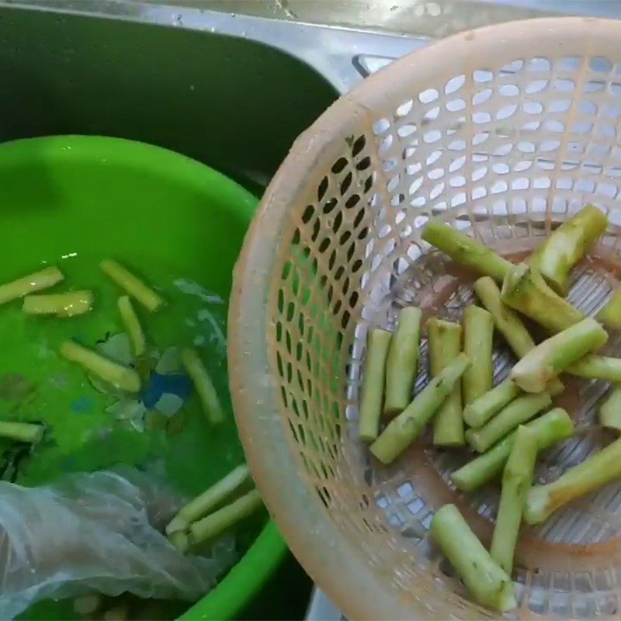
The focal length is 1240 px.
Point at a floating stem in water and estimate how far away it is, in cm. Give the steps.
Location: (102, 366)
Edges: (60, 345), (140, 386)
Span in the image = sqrt((140 - 60)**2 + (386 - 345)**2) = 90 px
Actual span ~ 5.2 cm
Depth = focal length * actual span / span in the image = 1240 * 5.2 / 90 = 71.6 cm
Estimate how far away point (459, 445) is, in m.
0.614
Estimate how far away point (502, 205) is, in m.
0.666
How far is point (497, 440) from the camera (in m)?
0.602
